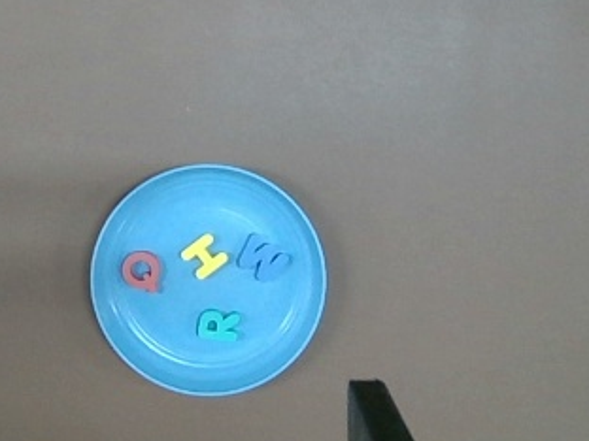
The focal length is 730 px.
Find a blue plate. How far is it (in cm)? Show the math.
Pixel: (168, 345)
Edges: (125, 197), (291, 363)
Apparent size = √((291 − 125)² + (363 − 197)²) = 235 px
Real size ≈ 20.0 cm
Depth = focal length × real size ÷ apparent size = 730 × 20.0 ÷ 235 = 62.1 cm
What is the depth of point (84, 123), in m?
0.634
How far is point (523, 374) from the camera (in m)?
0.629
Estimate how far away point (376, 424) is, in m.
0.129
